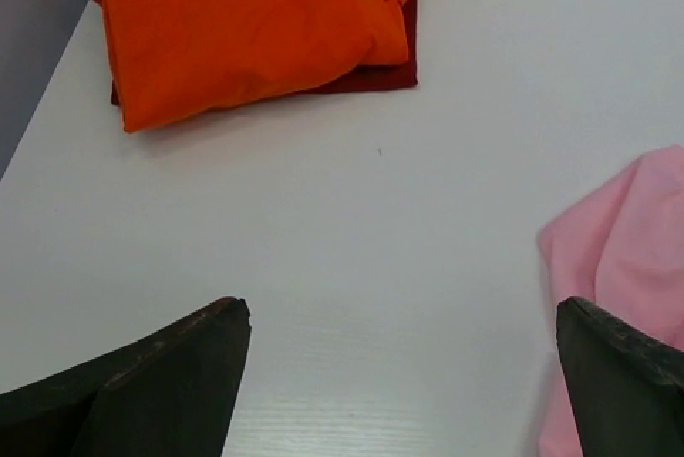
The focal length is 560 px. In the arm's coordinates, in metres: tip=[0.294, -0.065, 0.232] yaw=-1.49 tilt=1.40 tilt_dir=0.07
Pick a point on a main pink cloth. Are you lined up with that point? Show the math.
Main pink cloth: pixel (640, 251)
Where the gripper would land, going straight down: (397, 448)
Gap right in the picture: about 0.173 m
Gap up in the picture: about 0.134 m
Picture right, in the arm's axes = (cos(yaw), sin(yaw)) = (cos(-1.49), sin(-1.49)) = (0.081, -0.997)
Picture up, in the arm's axes = (-sin(yaw), cos(yaw)) = (0.997, 0.081)
Move = gap right * picture right + gap up * picture up = 0.173 * (0.081, -0.997) + 0.134 * (0.997, 0.081) = (0.148, -0.162) m
Goal = tip + move = (0.294, -0.065) + (0.148, -0.162) = (0.442, -0.227) m
Distance to move = sqrt(0.148^2 + (-0.162)^2) = 0.219 m
Lined up (within 0.02 m)? 0.219 >= 0.02, so no
